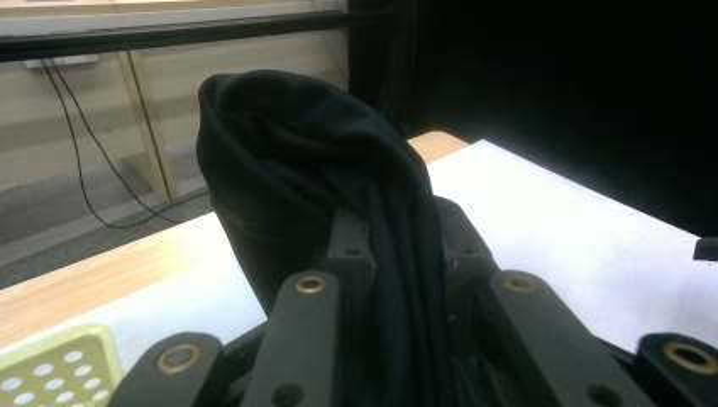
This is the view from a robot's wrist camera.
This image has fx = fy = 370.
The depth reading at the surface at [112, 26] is 992 millimeters.
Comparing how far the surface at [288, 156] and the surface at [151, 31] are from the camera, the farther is the surface at [151, 31].
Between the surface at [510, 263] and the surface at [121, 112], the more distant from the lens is the surface at [121, 112].
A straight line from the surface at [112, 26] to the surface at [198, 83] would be 380 millimeters long.
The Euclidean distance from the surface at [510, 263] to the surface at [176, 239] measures 396 millimeters.
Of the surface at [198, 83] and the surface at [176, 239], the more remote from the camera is the surface at [198, 83].
